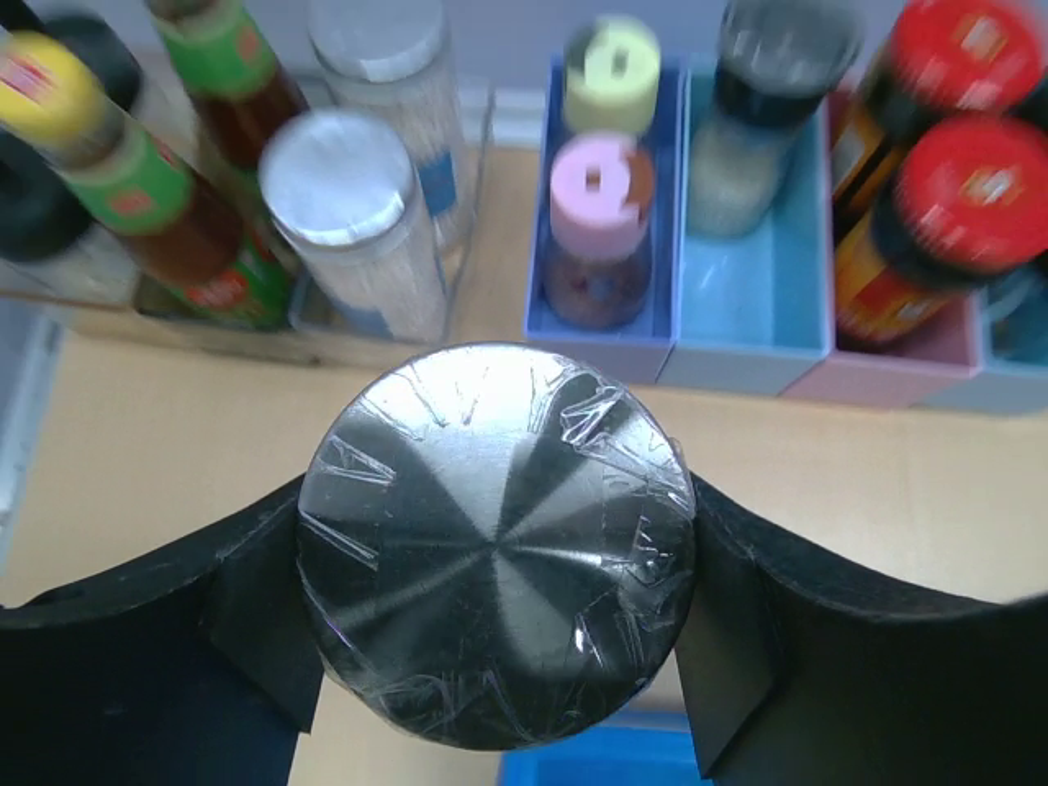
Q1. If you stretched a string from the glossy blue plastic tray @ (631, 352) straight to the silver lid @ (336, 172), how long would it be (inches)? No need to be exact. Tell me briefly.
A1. About 7 in.

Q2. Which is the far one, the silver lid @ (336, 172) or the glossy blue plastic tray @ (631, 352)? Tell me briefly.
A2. Probably the glossy blue plastic tray.

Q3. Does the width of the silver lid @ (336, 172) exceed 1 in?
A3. Yes.

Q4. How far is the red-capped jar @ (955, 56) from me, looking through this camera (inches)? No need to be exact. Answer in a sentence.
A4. The red-capped jar @ (955, 56) sits about 12 in away.

